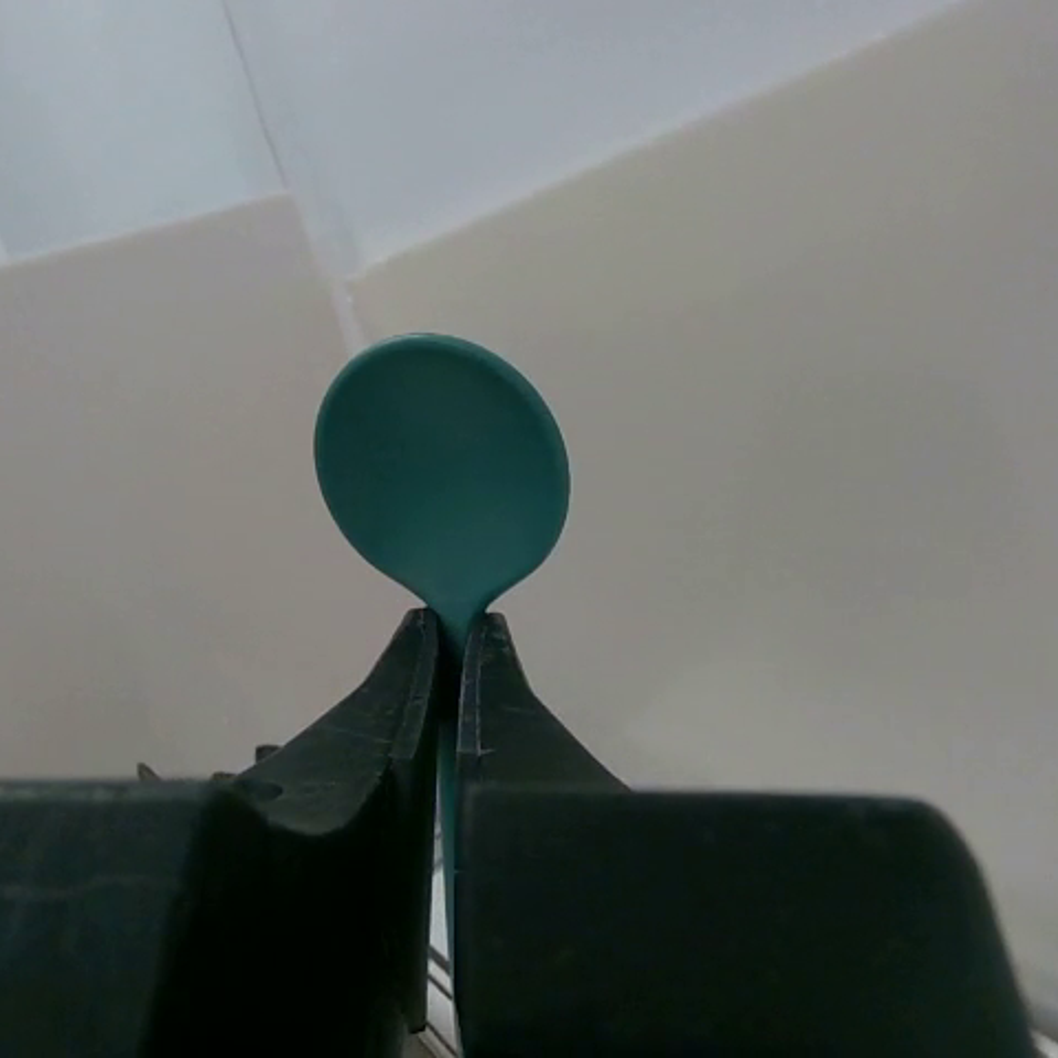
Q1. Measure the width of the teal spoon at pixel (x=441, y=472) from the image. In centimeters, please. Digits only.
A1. 4.4

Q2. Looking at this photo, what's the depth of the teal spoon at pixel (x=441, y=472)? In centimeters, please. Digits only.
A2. 13.9

